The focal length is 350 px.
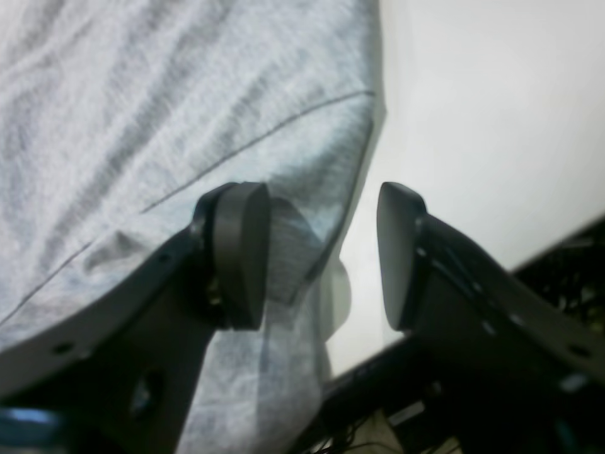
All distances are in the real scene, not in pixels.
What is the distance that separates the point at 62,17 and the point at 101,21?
1.30 inches

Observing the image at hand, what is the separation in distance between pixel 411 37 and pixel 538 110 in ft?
0.177

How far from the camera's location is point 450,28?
0.122m

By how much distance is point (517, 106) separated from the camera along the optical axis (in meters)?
0.107

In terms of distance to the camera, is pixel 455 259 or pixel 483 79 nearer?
pixel 455 259

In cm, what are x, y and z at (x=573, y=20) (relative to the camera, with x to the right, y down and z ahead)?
(9.2, -7.1, 10.7)

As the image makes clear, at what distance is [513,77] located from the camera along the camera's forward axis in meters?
0.110

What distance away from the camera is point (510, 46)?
0.113 m

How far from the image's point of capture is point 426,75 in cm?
12.1

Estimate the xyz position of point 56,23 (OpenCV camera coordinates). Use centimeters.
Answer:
(-14.0, -11.7, 21.3)

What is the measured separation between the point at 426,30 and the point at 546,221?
8.3 centimetres

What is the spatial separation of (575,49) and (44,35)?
26.8 cm

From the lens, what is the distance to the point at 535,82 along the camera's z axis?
0.350 feet

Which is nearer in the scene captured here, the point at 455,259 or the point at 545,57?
the point at 455,259

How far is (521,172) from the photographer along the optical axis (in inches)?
4.00

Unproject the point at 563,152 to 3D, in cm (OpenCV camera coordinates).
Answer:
(8.1, -2.3, 9.8)

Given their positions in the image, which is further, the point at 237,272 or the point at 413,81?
the point at 413,81

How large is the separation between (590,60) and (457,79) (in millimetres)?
42

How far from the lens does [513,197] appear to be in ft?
0.331

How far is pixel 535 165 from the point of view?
10.1cm
